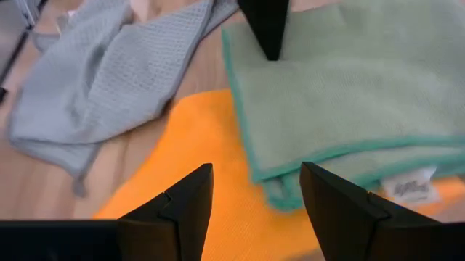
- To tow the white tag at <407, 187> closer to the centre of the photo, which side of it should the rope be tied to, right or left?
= left
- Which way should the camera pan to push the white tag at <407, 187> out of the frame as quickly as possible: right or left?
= left
